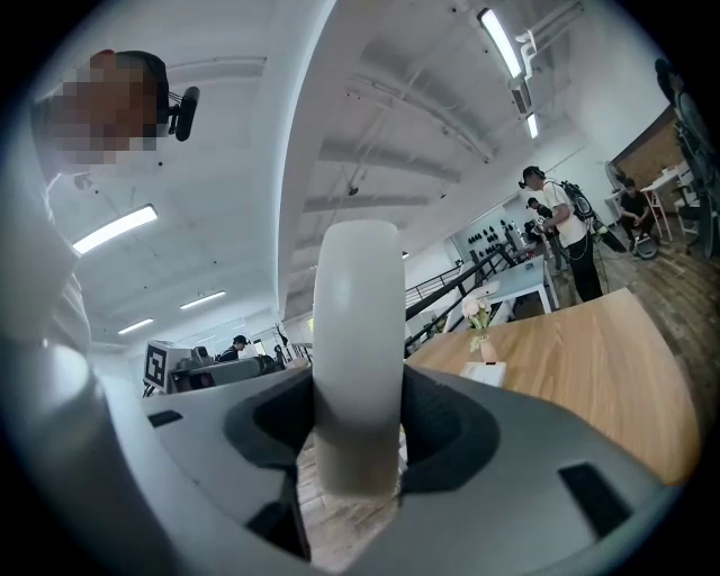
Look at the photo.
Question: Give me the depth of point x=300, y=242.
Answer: 183.1 in

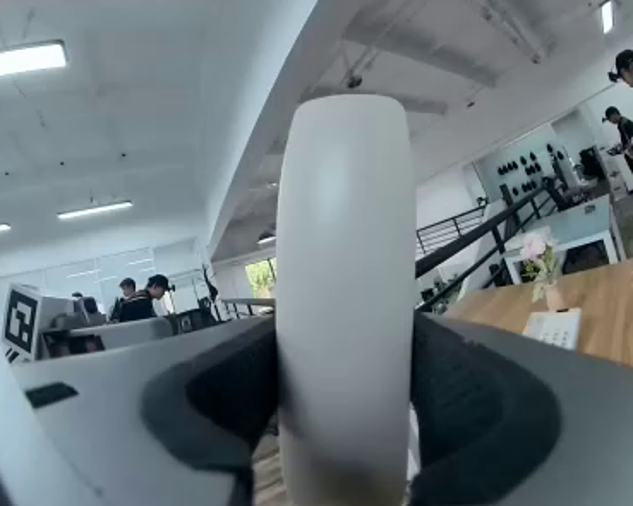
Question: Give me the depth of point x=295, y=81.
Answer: 46.6 in

